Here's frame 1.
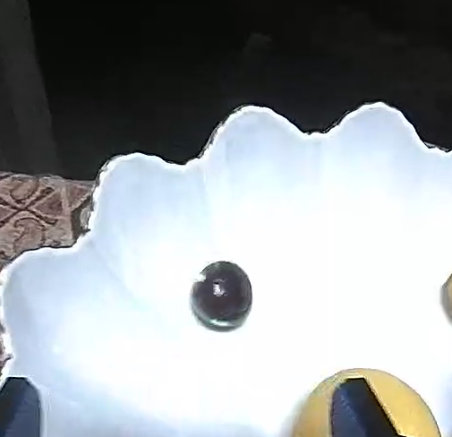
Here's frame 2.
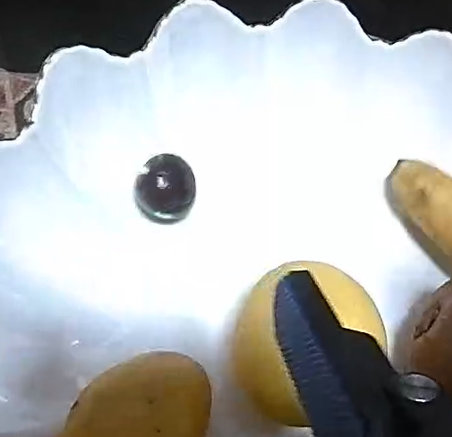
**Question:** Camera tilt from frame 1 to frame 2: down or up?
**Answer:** down

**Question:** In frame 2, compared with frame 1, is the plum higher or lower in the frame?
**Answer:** higher

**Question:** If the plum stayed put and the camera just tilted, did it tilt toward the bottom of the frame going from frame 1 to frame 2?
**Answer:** yes

